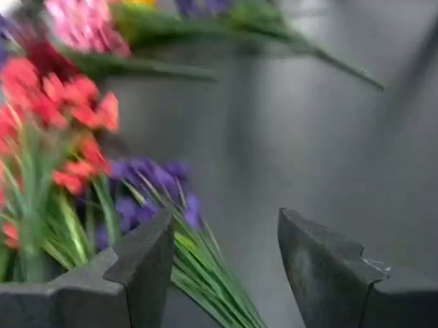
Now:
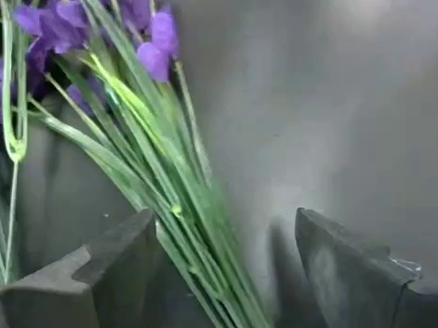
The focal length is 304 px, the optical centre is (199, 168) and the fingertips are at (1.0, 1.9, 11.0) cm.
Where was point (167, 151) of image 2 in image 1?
[208, 264]
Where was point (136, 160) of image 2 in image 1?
[192, 275]
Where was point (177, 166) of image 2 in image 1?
[214, 271]
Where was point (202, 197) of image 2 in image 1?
[231, 287]
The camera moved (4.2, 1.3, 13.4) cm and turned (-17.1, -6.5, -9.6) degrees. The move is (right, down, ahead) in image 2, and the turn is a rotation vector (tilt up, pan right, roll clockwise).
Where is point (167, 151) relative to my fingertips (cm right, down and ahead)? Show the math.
In image 1: (208, 264)
Lens distortion: small
With the camera's turn undone = (208, 264) rotated by (17.1, 6.5, 9.6) degrees = (233, 174)
Parallax in x = 233 − 167 = 66 px
Pixels from centre = 233 − 199 = 34 px
Depth = (focal length × move right − pixels from centre × move ahead) ÷ parallax = (304 × 4.2 − 34 × 13.4) ÷ 66 = (1276.8 − 455.6) ÷ 66 = 821.2 ÷ 66 = 12.4 cm
Right of the camera = (x − centre x) × depth ÷ focal length = (167 − 199) × 12.4 ÷ 304 = -1.3 cm
Down from the camera = (y − centre y) × depth ÷ focal length = (151 − 168) × 12.4 ÷ 304 = -0.7 cm
Offset = (right, down, depth) − fingertips = (-1.3, -0.7, 12.4) − (1.0, 1.9, 11.0) = (-2.3, -2.6, 1.4) cm
Between the fingers? no
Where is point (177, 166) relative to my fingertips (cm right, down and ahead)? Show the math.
In image 1: (214, 271)
Lens distortion: small
With the camera's turn undone = (214, 271) rotated by (17.1, 6.5, 9.6) degrees = (238, 181)
Parallax in x = 238 − 177 = 61 px
Pixels from centre = 238 − 199 = 39 px
Depth = (focal length × move right − pixels from centre × move ahead) ÷ parallax = (304 × 4.2 − 39 × 13.4) ÷ 61 = (1276.8 − 522.6) ÷ 61 = 754.2 ÷ 61 = 12.4 cm
Right of the camera = (x − centre x) × depth ÷ focal length = (177 − 199) × 12.4 ÷ 304 = -0.9 cm
Down from the camera = (y − centre y) × depth ÷ focal length = (166 − 168) × 12.4 ÷ 304 = -0.1 cm
Offset = (right, down, depth) − fingertips = (-0.9, -0.1, 12.4) − (1.0, 1.9, 11.0) = (-1.9, -2.0, 1.4) cm
Between the fingers? no
